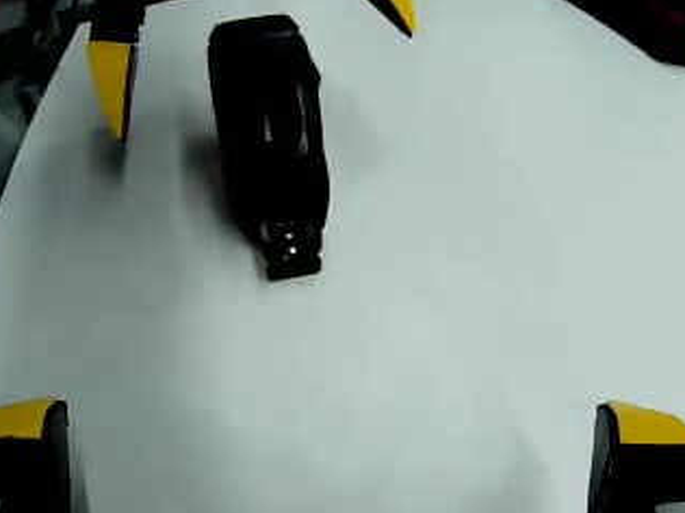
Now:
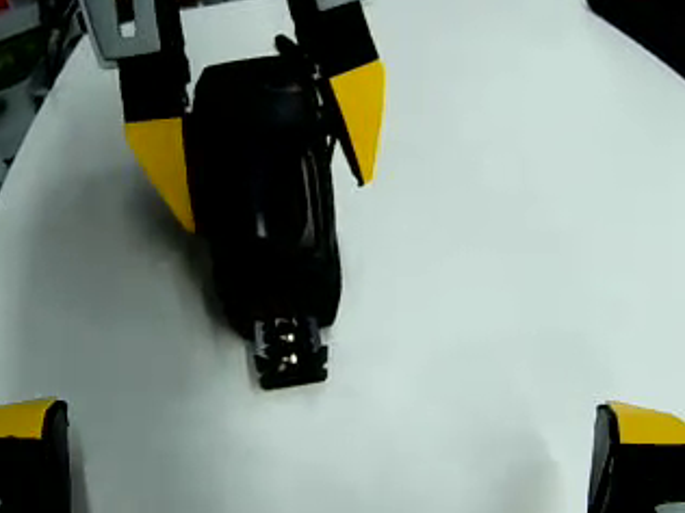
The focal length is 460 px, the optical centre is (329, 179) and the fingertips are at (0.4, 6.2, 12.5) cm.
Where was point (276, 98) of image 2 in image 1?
[274, 40]
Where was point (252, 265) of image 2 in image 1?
[259, 170]
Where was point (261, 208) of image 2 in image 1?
[267, 111]
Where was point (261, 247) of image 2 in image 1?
[266, 153]
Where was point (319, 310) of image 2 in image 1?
[314, 214]
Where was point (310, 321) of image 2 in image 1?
[306, 224]
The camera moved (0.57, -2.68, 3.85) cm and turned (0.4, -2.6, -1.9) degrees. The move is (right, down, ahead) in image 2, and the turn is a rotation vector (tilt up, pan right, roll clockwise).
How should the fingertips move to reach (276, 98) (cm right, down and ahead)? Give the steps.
In image 1: (274, 40)
Lens distortion: too large to triangulate
Depth by eye ≈ 13.9 cm
Right of the camera = (x - centre x) × depth / focal length = (276 - 329) × 13.9 / 460 = -1.6 cm
Down from the camera = (y - centre y) × depth / focal length = (98 - 179) × 13.9 / 460 = -2.4 cm
From the fingertips = (right, down, depth) - fingertips = (-1.6, -2.4, 13.9) - (0.4, 6.2, 12.5) = (-2.0, -8.6, 1.4) cm
Between the fingers? no
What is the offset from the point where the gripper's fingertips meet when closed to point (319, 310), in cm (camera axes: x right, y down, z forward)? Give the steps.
In image 1: (314, 214)
Lens distortion: small
Without the rotation = (314, 214) rotated by (-0.4, 2.6, 1.9) degrees = (334, 217)
Shift in y = 217 - 310 = -93 px
Pixels from centre = 217 - 179 = 38 px
Depth = (focal length × move down - pixels from centre × move ahead) / shift = (460 × (-2.68) - 38 × 3.85) / (-93) = (-1232.8 - 146.3) / (-93) = -1379.1 / (-93) = 14.8 cm
Right of the camera ≈ -0.3 cm
Down from the camera ≈ 4.4 cm
From the fingertips = (right, down, depth) - fingertips = (-0.3, 4.4, 14.8) - (0.4, 6.2, 12.5) = (-0.7, -1.8, 2.3) cm
Between the fingers? no
